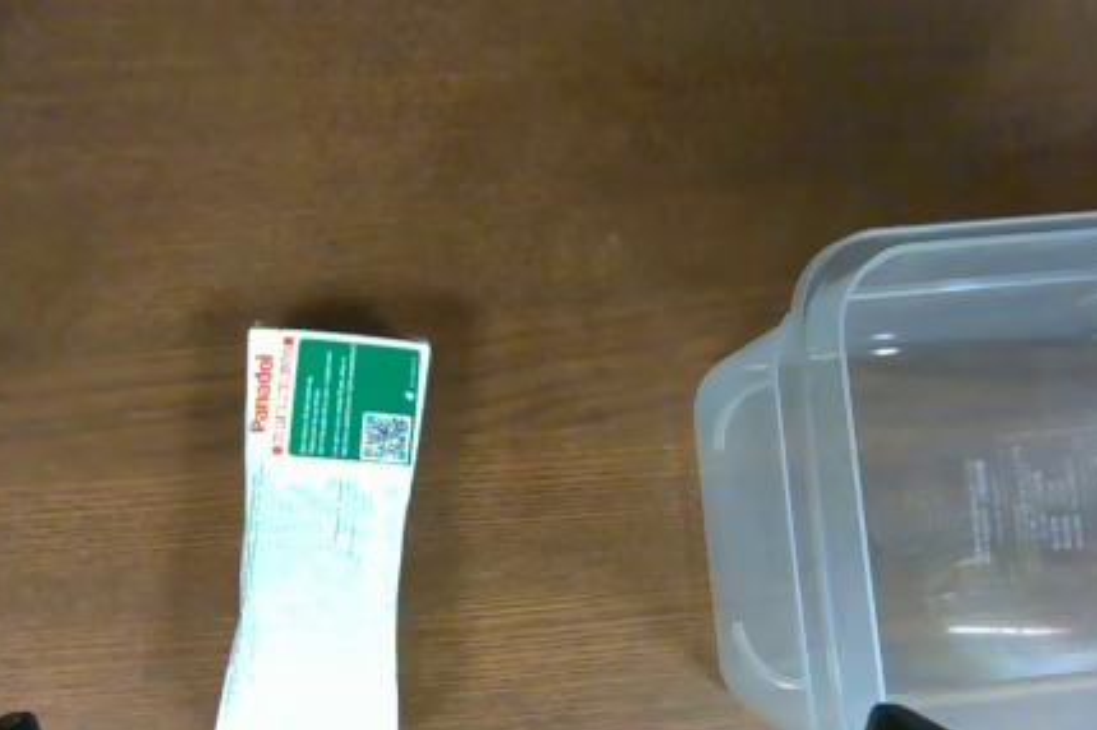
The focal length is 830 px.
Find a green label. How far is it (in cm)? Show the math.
Pixel: (353, 379)
Endpoints: (296, 396), (415, 407)
Size in the image = sqrt((415 - 296)^2 + (407 - 396)^2) = 120 px
True size: about 3.3 cm
Depth = focal length * true size / size in the image = 830 * 3.3 / 120 = 22.8 cm
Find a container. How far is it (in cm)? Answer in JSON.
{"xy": [988, 430], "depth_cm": 27.4}
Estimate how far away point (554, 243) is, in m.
0.269
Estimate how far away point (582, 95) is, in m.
0.274
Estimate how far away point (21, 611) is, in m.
0.247
